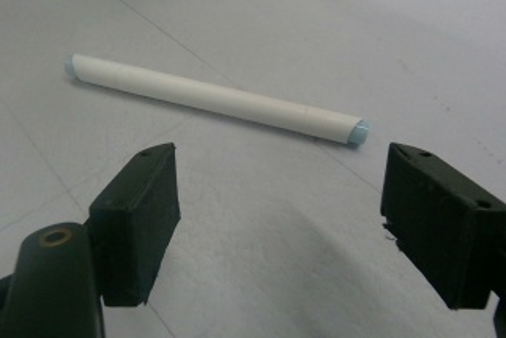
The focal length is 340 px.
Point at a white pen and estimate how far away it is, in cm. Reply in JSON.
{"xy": [216, 100], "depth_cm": 15.9}
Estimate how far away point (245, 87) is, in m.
0.179
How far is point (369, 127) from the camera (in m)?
0.166
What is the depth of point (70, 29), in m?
0.202
